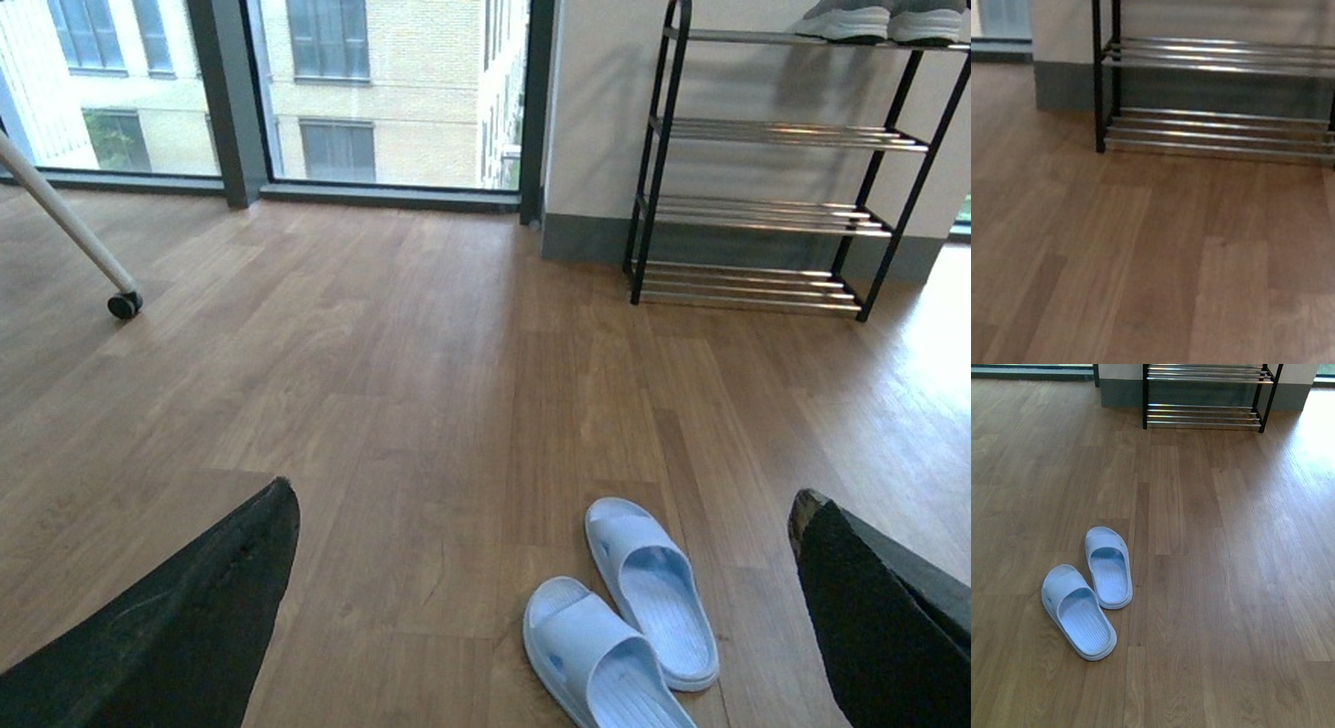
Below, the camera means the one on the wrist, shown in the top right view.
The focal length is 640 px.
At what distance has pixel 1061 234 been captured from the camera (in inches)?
42.80

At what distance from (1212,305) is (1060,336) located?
0.224m

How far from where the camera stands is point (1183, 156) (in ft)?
4.548

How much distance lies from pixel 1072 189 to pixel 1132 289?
0.347 metres

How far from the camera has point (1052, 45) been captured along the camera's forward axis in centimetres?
150.9

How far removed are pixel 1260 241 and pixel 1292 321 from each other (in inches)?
8.64

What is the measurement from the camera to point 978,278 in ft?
3.176

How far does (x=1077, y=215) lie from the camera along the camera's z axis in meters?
1.147

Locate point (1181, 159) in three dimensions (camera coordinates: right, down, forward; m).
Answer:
(0.060, -0.046, 1.377)

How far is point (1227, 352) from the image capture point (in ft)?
2.709

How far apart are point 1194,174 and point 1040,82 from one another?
1.613ft

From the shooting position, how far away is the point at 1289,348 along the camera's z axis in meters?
0.834

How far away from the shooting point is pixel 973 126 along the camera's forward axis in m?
1.535

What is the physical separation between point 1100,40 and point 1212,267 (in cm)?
57.9

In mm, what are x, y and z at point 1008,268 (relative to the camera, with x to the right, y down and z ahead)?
(-228, 137, 992)

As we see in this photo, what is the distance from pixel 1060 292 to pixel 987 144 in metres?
0.604

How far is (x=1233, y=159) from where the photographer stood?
1.380 metres

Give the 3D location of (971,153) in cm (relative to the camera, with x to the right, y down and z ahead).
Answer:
(-39.6, -6.2, 139.1)
